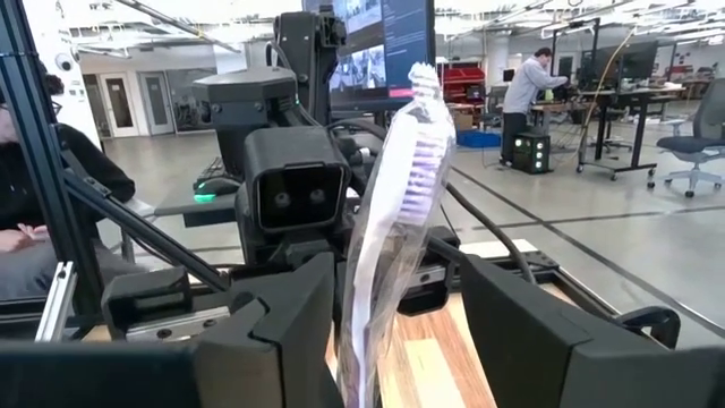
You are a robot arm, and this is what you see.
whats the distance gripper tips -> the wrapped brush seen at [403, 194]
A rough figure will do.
2 centimeters
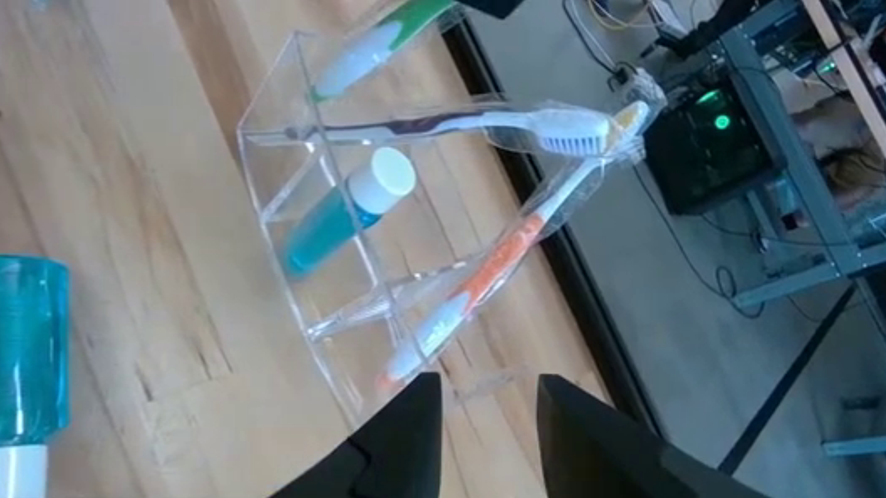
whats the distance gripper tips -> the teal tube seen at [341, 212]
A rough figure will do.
16 centimeters
